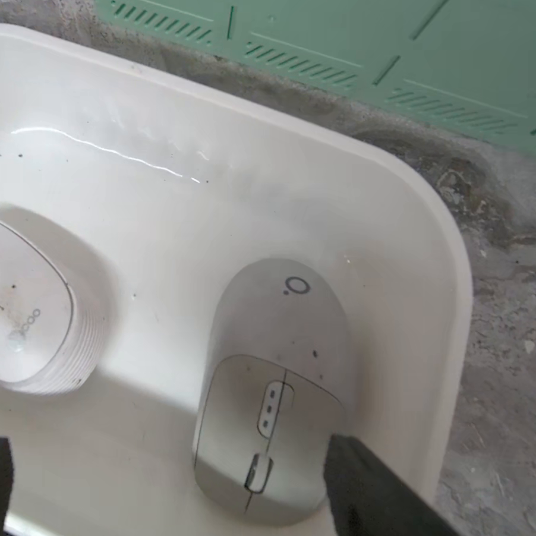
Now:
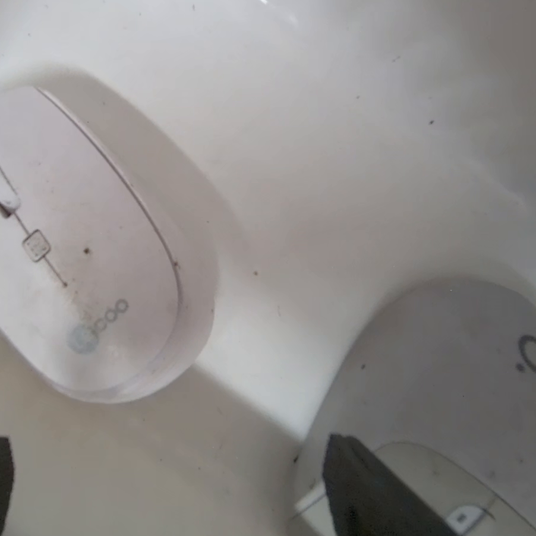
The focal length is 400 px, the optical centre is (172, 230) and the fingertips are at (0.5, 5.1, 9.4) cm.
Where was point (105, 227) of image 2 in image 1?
[23, 271]
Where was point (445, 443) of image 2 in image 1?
[251, 348]
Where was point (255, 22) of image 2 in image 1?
[102, 159]
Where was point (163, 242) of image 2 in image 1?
[57, 272]
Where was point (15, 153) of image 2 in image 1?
out of view
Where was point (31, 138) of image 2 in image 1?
out of view
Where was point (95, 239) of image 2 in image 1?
[18, 279]
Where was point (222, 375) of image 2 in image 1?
[127, 375]
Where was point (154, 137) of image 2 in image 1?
[58, 230]
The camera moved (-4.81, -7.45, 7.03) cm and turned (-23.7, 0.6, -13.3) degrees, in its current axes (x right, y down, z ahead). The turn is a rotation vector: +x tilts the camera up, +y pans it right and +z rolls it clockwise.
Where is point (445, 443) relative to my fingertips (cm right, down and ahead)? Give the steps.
Match in image 1: (251, 348)
Lens distortion: small
Corrected for the turn = (251, 348) rotated by (23.7, -0.6, 13.3) degrees = (234, 194)
Shift in y = 194 - 443 = -249 px
Pixels from centre = 194 - 230 = -36 px
Depth = (focal length * move down - pixels from centre * move ahead) / shift = (400 * (-7.45) - (-36) * 7.03) / (-249) = (-2980 - (-253.08)) / (-249) = -2726.92 / (-249) = 11.0 cm
Right of the camera ~ 7.6 cm
Down from the camera ~ 5.5 cm
Offset = (right, down, depth) - fingertips = (7.6, 5.5, 11.0) - (0.5, 5.1, 9.4) = (7.1, 0.4, 1.6) cm
Between the fingers? no
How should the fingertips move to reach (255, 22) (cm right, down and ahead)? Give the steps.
Match in image 1: (102, 159)
Lens distortion: small
Corrected for the turn = (102, 159) rotated by (23.7, -0.6, 13.3) degrees = (127, -55)
Shift in x = 127 - 255 = -128 px
Pixels from centre = 127 - 172 = -45 px
Depth = (focal length * move right - pixels from centre * move ahead) / shift = (400 * (-4.81) - (-45) * 7.03) / (-128) = (-1924 - (-316.35)) / (-128) = -1607.65 / (-128) = 12.6 cm
Right of the camera ~ 2.6 cm
Down from the camera ~ -6.1 cm
Offset = (right, down, depth) - fingertips = (2.6, -6.1, 12.6) - (0.5, 5.1, 9.4) = (2.1, -11.2, 3.2) cm
Between the fingers? no
